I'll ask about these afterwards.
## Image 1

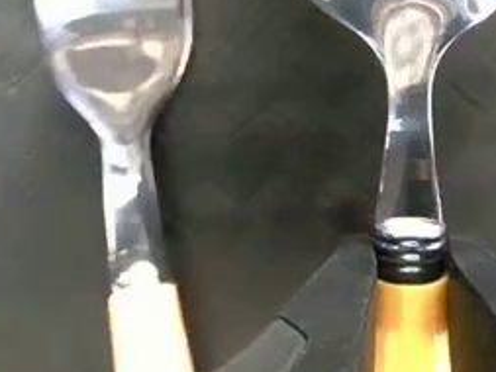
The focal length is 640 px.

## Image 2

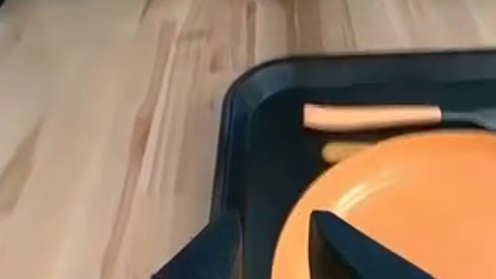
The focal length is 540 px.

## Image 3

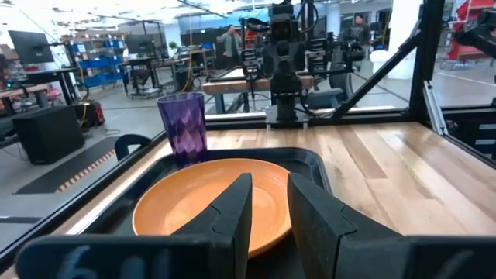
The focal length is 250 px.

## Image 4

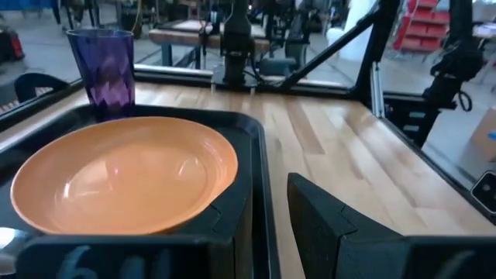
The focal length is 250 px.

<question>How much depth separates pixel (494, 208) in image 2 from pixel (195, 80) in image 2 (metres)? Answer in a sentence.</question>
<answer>The distance from the camera to pixel (195, 80) in image 2 exceeds that to pixel (494, 208) in image 2 by 0.142 m.</answer>
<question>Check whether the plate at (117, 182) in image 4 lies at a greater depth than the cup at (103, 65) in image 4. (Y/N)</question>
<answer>N</answer>
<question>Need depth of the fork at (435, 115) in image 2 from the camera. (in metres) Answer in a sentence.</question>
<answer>The range from the camera to the fork at (435, 115) in image 2 is 0.443 m.</answer>
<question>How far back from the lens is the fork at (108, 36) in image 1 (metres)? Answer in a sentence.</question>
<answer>From where the picture was taken, the fork at (108, 36) in image 1 is about 0.100 m away.</answer>
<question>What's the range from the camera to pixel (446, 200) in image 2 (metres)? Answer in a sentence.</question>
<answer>The range from the camera to pixel (446, 200) in image 2 is 0.387 m.</answer>
